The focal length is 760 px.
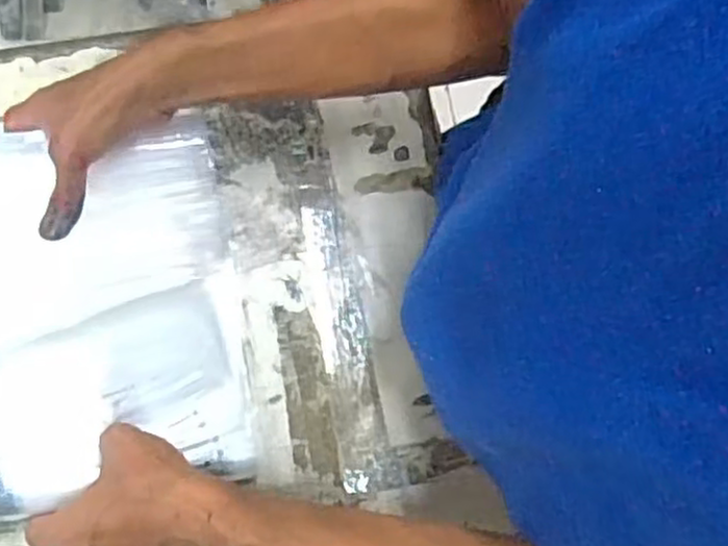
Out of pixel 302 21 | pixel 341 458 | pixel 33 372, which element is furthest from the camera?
pixel 341 458

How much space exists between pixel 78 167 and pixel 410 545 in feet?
0.952

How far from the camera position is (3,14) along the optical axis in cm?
126.0

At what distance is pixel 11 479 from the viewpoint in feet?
1.498

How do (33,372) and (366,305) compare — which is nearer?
(33,372)

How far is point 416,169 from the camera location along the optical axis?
0.601 metres

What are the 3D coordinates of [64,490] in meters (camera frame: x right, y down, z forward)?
(-0.192, 0.140, 0.465)

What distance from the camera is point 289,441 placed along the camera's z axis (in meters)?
0.544

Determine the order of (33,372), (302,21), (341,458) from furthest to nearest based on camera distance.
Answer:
(341,458), (33,372), (302,21)

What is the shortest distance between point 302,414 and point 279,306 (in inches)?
3.15

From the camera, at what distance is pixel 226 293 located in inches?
21.94

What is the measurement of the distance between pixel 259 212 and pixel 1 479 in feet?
0.864

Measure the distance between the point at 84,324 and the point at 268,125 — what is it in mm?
212

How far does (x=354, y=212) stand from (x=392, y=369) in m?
0.122

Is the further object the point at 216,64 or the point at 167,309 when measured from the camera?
the point at 167,309

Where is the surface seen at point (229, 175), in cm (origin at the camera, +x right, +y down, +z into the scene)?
(-10.5, -7.6, 57.9)

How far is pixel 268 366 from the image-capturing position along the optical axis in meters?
0.554

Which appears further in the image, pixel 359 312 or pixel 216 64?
pixel 359 312

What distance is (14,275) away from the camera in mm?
481

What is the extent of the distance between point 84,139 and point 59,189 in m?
0.037

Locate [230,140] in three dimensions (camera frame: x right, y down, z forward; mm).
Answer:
(-106, -105, 584)

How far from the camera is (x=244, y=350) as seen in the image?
1.815ft

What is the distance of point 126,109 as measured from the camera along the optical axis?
445 millimetres
